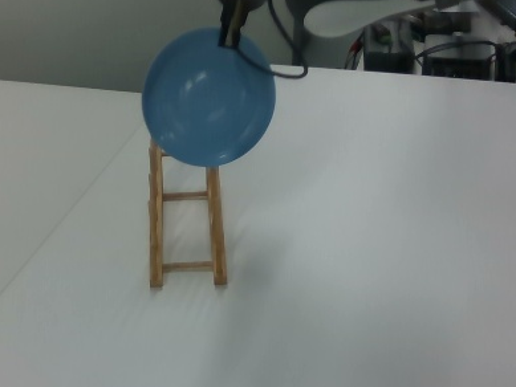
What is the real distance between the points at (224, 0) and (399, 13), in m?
0.249
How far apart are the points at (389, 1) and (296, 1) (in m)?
0.096
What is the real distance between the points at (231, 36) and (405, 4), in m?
0.279
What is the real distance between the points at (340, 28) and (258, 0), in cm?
17.9
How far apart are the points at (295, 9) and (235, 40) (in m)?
0.202
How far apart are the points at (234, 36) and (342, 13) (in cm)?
25.2
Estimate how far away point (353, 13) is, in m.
0.855
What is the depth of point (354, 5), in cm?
84.7
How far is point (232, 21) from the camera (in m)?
1.066
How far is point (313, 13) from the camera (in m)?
0.862
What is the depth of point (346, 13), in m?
0.854
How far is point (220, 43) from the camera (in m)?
1.079
